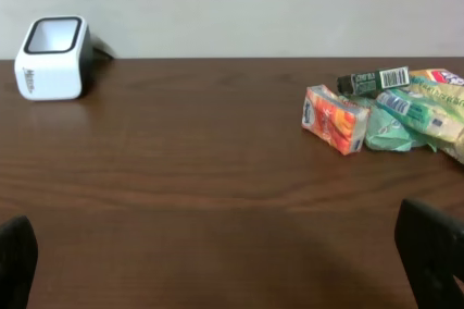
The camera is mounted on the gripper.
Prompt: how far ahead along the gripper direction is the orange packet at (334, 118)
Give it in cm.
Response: 26.2cm

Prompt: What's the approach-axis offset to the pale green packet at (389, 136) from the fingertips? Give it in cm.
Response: 25.4cm

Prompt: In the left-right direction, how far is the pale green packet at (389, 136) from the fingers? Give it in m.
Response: Right: 0.191m

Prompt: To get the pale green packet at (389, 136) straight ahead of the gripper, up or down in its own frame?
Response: Down

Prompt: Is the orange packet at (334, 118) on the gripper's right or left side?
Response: Right

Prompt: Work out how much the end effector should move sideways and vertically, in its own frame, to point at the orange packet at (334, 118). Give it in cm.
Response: Right: 13.2cm; down: 8.8cm

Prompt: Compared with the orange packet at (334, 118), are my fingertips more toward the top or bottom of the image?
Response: Bottom

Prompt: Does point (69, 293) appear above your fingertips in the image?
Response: No

